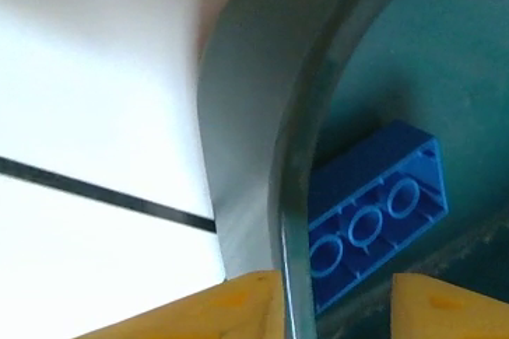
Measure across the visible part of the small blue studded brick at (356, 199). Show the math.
Physical span: about 3.7 cm
Opposite edges: (328, 163), (397, 252)
Span in pixels = sqrt((397 - 328)^2 + (252 - 163)^2) = 113 px
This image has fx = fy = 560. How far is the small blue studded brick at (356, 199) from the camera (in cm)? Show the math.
Depth = focal length * physical span / span in pixels = 560 * 3.7 / 113 = 18.3 cm
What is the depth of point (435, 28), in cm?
19.2
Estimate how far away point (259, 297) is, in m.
0.080
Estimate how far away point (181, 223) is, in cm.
15.8
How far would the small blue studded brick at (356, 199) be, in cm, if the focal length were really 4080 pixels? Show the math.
Depth = focal length * physical span / span in pixels = 4080 * 3.7 / 113 = 133.6 cm
